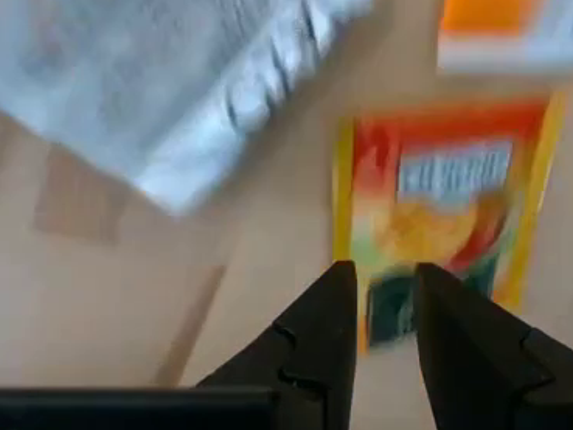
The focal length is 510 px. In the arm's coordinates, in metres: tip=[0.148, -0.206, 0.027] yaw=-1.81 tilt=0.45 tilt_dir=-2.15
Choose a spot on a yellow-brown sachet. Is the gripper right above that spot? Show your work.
Yellow-brown sachet: pixel (446, 213)
Spot straight below the gripper: (341, 227)
Error right in the picture: about 0.035 m
Error up in the picture: about -0.005 m (measured in the arm's xy plane; from this camera angle, the point appears above the landing spot)
Picture right, in the arm's axes = (cos(yaw), sin(yaw)) = (cos(-1.81), sin(-1.81)) = (-0.237, -0.972)
Picture up, in the arm's axes = (-sin(yaw), cos(yaw)) = (0.972, -0.237)
Move = error right * picture right + error up * picture up = 0.035 * (-0.237, -0.972) + (-0.005) * (0.972, -0.237) = (-0.013, -0.033) m
Goal = tip + move = (0.148, -0.206) + (-0.013, -0.033) = (0.135, -0.239) m
Length of the move = sqrt((-0.013)^2 + (-0.033)^2) = 0.035 m
Lined up (within 0.02 m)? 0.035 >= 0.02, so no
